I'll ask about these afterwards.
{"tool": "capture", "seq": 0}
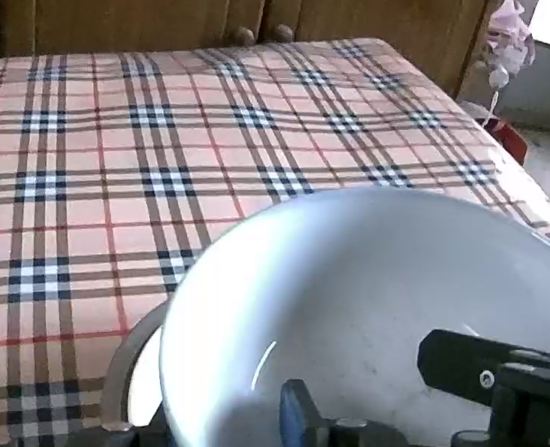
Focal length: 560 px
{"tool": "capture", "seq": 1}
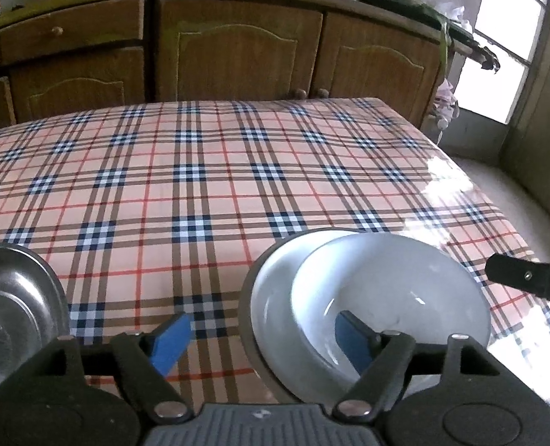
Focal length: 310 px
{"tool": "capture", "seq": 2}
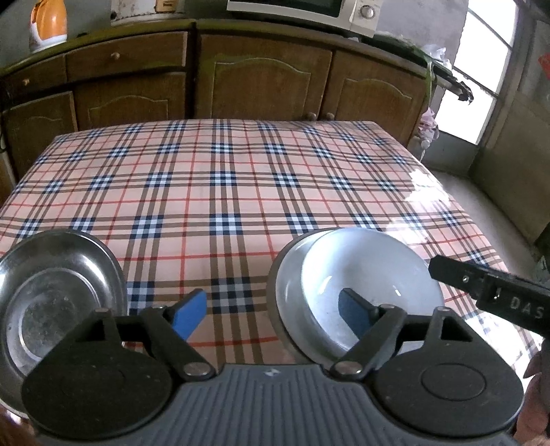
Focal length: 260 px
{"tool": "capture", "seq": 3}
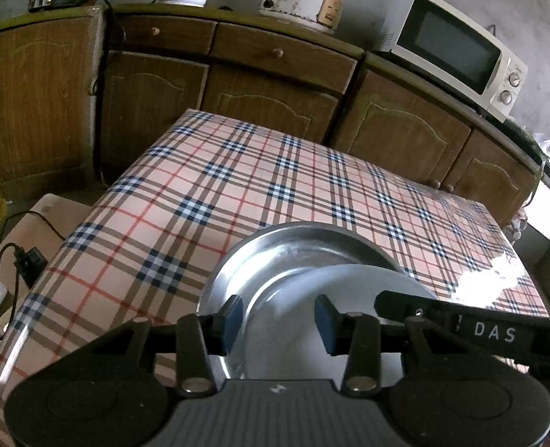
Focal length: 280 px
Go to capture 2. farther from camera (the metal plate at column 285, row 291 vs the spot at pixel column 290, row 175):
The spot at pixel column 290, row 175.
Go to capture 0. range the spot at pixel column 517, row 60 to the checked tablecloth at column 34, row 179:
103.1cm.
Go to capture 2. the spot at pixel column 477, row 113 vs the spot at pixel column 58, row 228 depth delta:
115.2cm.
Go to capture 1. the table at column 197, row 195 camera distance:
33.9cm.
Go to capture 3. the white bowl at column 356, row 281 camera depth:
16.1cm.
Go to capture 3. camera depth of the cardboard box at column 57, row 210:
40.8cm.
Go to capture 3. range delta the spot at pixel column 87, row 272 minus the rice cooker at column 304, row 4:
-43.2cm.
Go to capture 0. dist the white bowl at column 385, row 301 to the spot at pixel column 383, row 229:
2.4cm.
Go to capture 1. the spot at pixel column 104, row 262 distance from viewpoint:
25.2cm.
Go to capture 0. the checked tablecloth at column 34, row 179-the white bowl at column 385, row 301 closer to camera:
The white bowl.
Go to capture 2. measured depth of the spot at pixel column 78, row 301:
19.8cm.
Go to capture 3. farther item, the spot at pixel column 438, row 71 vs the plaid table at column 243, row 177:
The spot at pixel column 438, row 71.
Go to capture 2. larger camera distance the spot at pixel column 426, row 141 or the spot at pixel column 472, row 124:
The spot at pixel column 472, row 124.
